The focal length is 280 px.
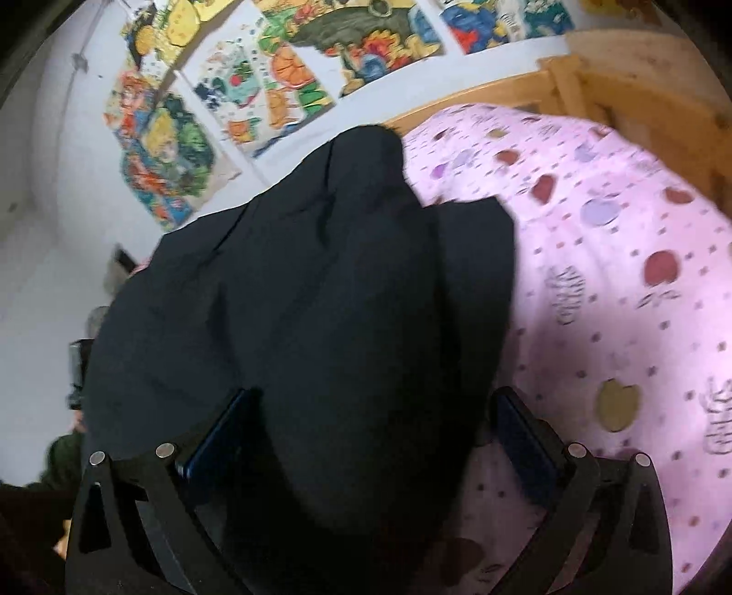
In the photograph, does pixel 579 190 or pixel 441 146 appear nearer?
pixel 579 190

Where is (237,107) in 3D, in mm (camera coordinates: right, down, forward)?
(-303, -467, 481)

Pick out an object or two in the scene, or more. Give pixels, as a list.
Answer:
- sheet (617, 274)

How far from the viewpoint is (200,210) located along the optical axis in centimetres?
74.2

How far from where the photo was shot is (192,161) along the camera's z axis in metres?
0.61

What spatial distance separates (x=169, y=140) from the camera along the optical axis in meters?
0.55

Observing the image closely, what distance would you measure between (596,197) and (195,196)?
0.93 metres

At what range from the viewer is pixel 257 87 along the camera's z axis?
1.446 feet

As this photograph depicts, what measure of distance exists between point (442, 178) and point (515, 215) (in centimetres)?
8.5

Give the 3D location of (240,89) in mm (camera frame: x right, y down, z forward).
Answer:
(-286, -493, 445)

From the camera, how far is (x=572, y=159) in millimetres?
108

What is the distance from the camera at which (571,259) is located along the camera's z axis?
0.266 feet

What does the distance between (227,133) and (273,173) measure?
0.552 ft

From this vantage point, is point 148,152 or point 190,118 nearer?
point 190,118

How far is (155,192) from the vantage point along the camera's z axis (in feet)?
2.33

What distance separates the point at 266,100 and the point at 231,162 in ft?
0.67

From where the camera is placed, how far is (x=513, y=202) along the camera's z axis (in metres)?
0.12

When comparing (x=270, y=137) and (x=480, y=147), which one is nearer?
(x=480, y=147)
